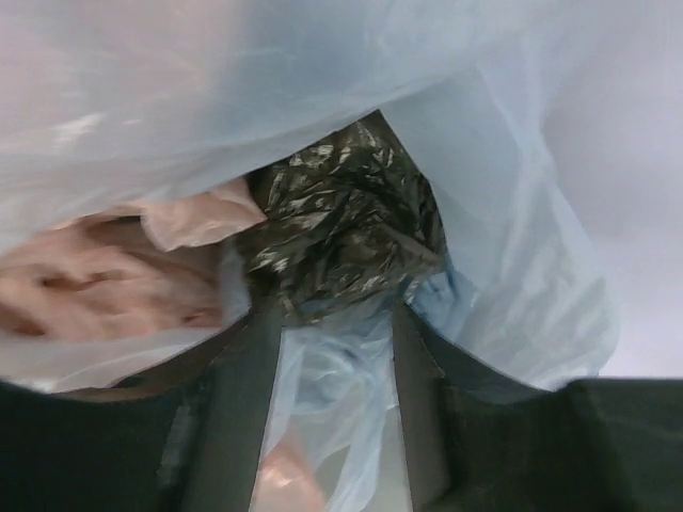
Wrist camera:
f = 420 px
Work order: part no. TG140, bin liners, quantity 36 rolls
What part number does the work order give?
TG140

Let me check the distance from the point at (x=656, y=264) to the point at (x=172, y=313). (in centimeters)
21.6 centimeters.

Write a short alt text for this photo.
Gripper fingers reach toward crumpled plastic bags in several colours.

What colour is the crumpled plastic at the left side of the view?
It is a pinkish peach colour.

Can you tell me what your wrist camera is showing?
Two dark gripper fingers are in front of a heap of crumpled, thin plastic, with a shiny dark piece in the middle, pinkish plastic to the left and pale translucent plastic around them.

If you stretched a string from the point at (x=305, y=324) straight to the point at (x=227, y=189), how long would it be? (in centimeters)
6.7 centimeters.

What distance separates the trash bag at pixel (x=342, y=229) from the point at (x=218, y=371)? (in centimeters)
9.4 centimeters.

